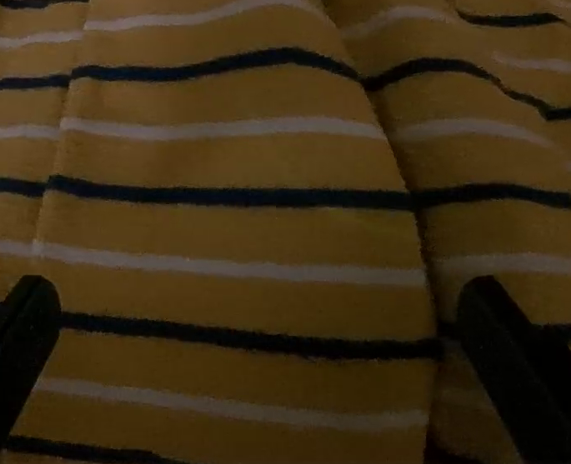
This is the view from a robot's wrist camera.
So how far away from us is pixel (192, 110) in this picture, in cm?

15.1

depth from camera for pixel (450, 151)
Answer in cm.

14.4

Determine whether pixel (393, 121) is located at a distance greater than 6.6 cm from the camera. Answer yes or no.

yes

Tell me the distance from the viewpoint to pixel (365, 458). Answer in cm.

13.0

